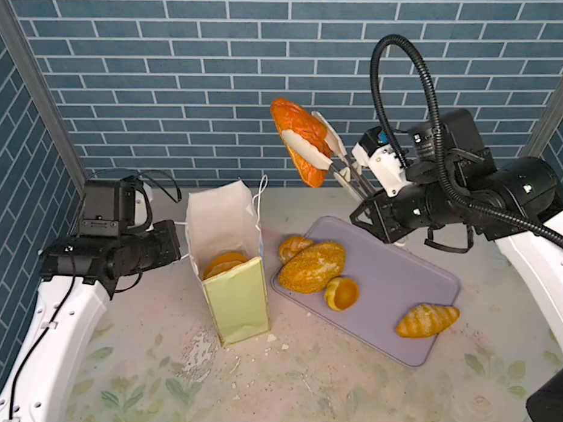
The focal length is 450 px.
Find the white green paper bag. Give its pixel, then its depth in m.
(224, 219), 0.932 m
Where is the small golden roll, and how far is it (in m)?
(289, 248), 1.043 m
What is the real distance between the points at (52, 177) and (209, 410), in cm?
69.7
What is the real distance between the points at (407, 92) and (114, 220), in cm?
77.0
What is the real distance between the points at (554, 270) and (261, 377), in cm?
62.7
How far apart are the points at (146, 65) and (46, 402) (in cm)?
79.9
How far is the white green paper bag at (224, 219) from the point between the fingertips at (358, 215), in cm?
34.4
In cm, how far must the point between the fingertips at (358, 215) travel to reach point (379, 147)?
13.5
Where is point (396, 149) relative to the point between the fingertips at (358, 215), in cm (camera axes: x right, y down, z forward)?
3.1, -8.3, -10.9
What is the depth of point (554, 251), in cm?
42.7
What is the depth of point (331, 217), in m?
1.19
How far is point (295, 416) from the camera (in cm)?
85.5
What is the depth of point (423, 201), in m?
0.55
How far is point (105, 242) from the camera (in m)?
0.53
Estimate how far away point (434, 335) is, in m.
0.95
